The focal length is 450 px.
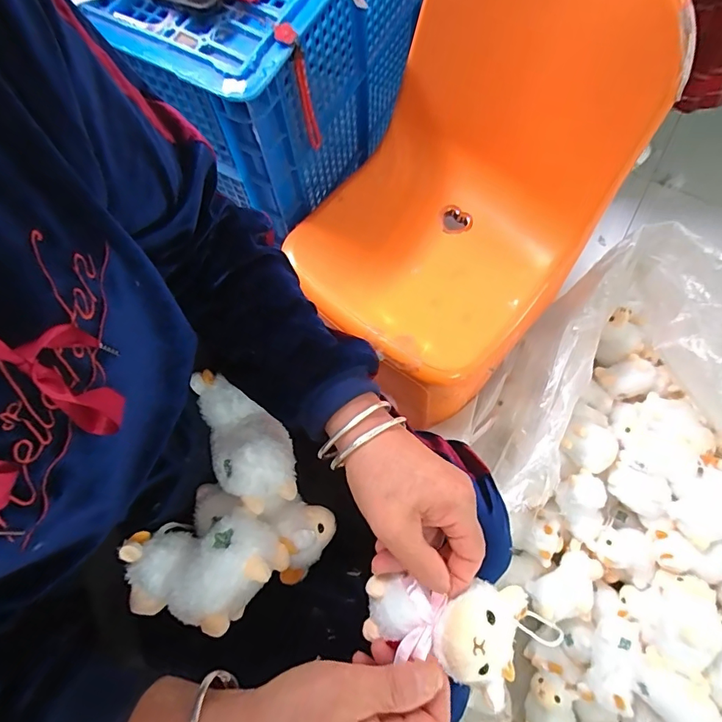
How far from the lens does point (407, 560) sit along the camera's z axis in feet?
0.946

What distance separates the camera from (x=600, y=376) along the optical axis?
788mm

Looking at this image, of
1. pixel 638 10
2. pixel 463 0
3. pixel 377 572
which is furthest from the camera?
pixel 463 0

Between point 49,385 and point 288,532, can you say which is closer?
point 49,385

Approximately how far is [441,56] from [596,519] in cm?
69.3

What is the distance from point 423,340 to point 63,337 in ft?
1.363

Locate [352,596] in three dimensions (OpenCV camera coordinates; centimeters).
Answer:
(-0.7, 19.4, 36.7)

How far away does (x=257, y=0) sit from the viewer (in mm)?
463

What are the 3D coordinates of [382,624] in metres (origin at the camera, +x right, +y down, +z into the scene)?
(0.015, 0.184, 0.311)

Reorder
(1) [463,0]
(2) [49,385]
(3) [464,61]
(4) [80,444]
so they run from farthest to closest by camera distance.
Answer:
1. (3) [464,61]
2. (1) [463,0]
3. (4) [80,444]
4. (2) [49,385]

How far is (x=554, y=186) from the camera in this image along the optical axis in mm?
572

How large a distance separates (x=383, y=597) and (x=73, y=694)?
0.657 ft

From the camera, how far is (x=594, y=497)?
660 millimetres

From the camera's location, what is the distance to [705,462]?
0.639m

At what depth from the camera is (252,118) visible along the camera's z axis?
460 mm

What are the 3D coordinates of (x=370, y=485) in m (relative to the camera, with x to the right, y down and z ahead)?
(0.006, 0.081, 0.291)

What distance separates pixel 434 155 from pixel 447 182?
0.041 metres

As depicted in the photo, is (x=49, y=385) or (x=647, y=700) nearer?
(x=49, y=385)

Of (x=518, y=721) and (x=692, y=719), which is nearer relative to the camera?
(x=692, y=719)

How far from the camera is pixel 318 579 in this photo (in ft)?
1.244

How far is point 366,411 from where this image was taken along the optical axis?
312mm

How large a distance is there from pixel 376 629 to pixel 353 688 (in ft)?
0.207

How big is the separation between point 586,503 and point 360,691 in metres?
0.528
